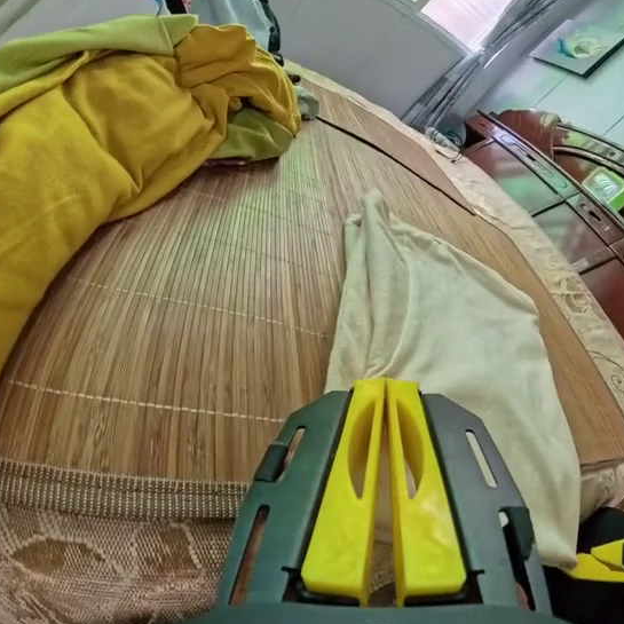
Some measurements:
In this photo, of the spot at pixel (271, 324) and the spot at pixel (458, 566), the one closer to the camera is the spot at pixel (458, 566).
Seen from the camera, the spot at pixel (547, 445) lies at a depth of 12.3 in.
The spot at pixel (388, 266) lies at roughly 15.4 in from the camera.
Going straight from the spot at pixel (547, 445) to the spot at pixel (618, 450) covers 19.6 in.
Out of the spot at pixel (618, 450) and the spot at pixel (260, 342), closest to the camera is the spot at pixel (260, 342).
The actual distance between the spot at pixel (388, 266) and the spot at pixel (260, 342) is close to 7.7 in.
